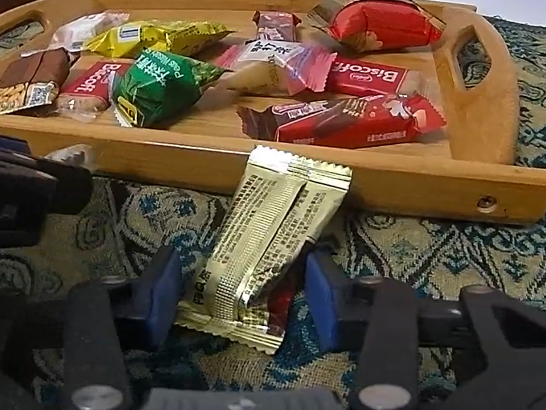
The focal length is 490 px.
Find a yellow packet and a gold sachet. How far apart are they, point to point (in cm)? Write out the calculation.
Yellow packet: pixel (176, 37), depth ≈ 30.6 cm
Gold sachet: pixel (287, 198), depth ≈ 15.3 cm
Gap across the image ≈ 9.9 cm
Depth gap = 30.6 − 15.3 = 15.3 cm
Distance = √(gap across the image² + depth gap²) = √(9.9² + 15.3²) = 18.2 cm
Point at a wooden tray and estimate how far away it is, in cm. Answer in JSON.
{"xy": [463, 174], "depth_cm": 17.2}
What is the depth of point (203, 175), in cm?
20.4
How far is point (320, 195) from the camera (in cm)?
15.0
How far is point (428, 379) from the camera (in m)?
0.120
